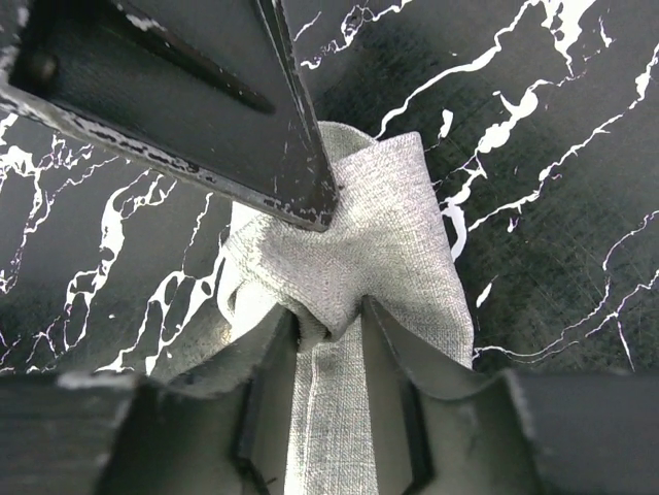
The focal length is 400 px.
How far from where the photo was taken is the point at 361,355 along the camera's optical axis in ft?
0.493

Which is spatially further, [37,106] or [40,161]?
[40,161]

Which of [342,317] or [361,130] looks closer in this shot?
[342,317]

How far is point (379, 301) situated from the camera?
0.437ft

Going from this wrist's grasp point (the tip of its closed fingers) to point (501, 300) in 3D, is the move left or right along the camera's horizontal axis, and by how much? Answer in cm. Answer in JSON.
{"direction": "right", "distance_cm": 6.5}

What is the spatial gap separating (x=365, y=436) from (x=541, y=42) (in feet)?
0.523

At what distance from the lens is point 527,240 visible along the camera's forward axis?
0.492ft

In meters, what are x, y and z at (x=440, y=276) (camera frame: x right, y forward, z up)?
(0.036, 0.137, -0.008)

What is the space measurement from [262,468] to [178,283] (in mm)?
137

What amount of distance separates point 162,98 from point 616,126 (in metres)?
0.151

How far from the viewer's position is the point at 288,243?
0.123m

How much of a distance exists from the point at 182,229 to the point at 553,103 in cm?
16.7

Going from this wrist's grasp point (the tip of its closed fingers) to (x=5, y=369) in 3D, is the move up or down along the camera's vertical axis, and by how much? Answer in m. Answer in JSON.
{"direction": "down", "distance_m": 0.046}

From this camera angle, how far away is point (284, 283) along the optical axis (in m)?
0.120

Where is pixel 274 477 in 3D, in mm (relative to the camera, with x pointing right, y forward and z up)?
(-13, 87, -49)

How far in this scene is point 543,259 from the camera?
0.486 feet

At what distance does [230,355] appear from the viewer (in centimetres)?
9.0

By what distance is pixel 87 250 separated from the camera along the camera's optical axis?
21.0 cm

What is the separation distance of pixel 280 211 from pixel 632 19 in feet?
0.484

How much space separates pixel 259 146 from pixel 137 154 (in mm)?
30

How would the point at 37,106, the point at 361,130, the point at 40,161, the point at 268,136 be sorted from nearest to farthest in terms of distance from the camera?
1. the point at 37,106
2. the point at 268,136
3. the point at 361,130
4. the point at 40,161

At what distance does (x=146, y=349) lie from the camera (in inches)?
7.70

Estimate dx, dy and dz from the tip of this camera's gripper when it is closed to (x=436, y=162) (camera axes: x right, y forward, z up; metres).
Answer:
(0.043, 0.012, 0.055)

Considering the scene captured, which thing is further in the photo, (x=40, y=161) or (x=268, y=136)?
(x=40, y=161)

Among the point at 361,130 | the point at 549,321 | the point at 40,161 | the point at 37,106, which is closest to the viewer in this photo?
the point at 37,106

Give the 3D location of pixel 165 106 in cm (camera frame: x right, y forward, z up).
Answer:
(-3.5, 8.3, 3.0)

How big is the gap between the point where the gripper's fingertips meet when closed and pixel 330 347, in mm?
16
